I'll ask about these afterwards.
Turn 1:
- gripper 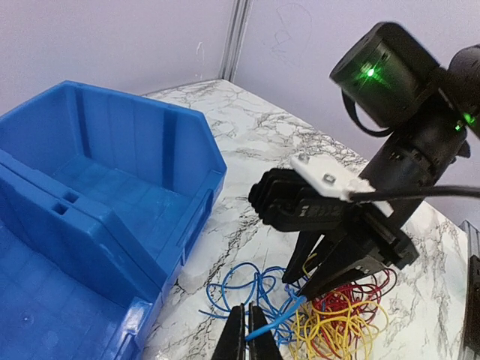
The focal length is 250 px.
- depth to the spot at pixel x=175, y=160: 0.271 m
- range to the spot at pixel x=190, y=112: 0.236 m
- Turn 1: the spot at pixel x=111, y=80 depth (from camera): 0.437 m
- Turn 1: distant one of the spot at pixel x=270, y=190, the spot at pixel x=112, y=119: The spot at pixel x=112, y=119
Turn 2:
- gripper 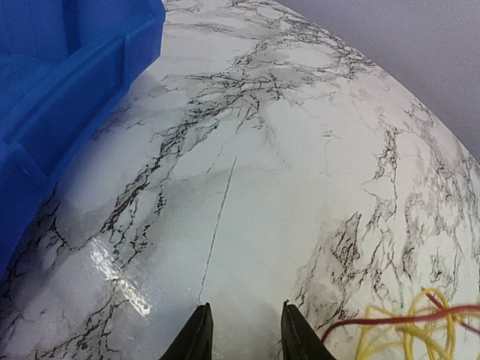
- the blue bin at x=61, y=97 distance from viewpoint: 0.074 m
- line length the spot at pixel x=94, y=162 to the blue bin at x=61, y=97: 0.051 m
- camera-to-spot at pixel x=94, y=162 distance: 0.119 m
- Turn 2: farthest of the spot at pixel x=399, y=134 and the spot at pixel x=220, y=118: The spot at pixel x=399, y=134
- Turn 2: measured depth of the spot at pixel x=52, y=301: 0.079 m
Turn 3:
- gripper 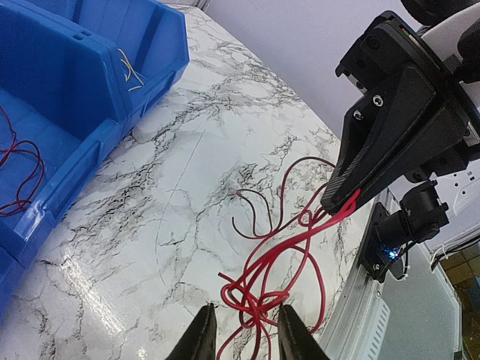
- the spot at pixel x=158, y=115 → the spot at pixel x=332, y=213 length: 0.268 m
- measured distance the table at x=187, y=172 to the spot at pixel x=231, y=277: 0.126 m
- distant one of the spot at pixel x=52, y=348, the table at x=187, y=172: The table at x=187, y=172
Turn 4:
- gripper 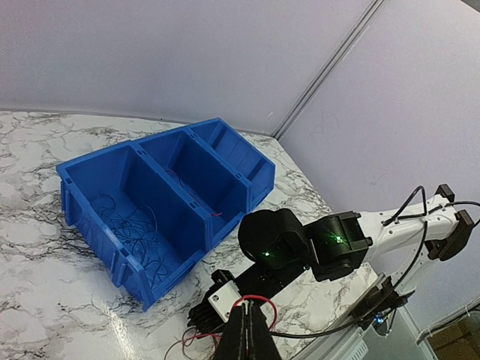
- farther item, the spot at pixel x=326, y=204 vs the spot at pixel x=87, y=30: The spot at pixel x=326, y=204
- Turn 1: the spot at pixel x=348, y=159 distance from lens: 0.461 m
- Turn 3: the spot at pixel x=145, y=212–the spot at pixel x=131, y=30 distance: 0.247 m
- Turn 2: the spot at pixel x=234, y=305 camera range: 0.103 m
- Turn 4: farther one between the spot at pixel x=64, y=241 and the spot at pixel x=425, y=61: The spot at pixel x=425, y=61
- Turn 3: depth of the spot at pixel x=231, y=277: 0.241 m
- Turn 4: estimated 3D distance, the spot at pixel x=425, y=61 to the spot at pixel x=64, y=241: 1.099 m
